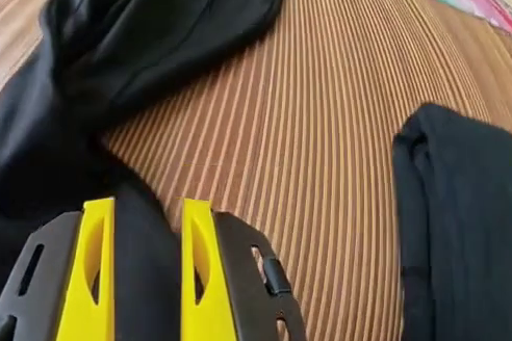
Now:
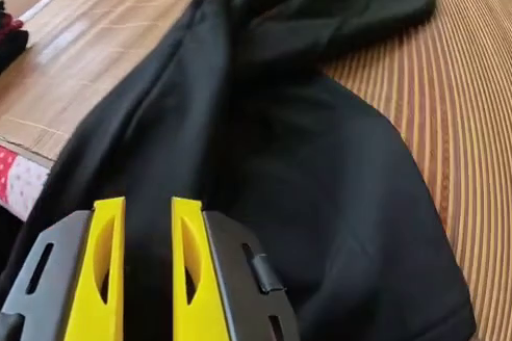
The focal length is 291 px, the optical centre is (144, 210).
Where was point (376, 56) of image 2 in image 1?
[178, 101]
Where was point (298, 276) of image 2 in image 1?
out of view
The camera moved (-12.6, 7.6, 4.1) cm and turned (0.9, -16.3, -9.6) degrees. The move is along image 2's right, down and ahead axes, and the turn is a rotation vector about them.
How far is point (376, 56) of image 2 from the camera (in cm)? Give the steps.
In image 1: (178, 101)
Lens distortion: too large to triangulate
Depth by eye ≈ 24.4 cm
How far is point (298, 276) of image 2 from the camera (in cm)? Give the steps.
In image 1: out of view, so can't triangulate
Depth by eye ≈ 18.1 cm
